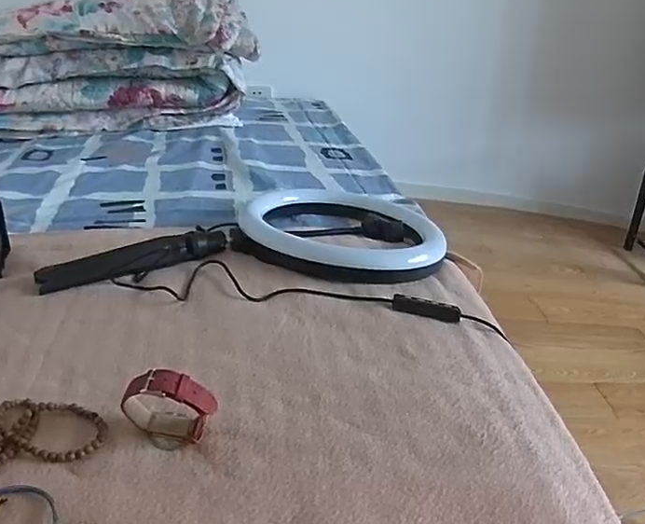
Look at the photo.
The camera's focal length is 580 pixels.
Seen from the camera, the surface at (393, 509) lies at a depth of 0.34 metres.
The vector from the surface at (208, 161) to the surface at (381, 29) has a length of 0.92 metres.
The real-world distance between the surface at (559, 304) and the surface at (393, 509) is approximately 1.17 metres.
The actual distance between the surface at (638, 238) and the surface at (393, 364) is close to 1.84 metres.
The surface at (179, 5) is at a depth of 1.09 metres.
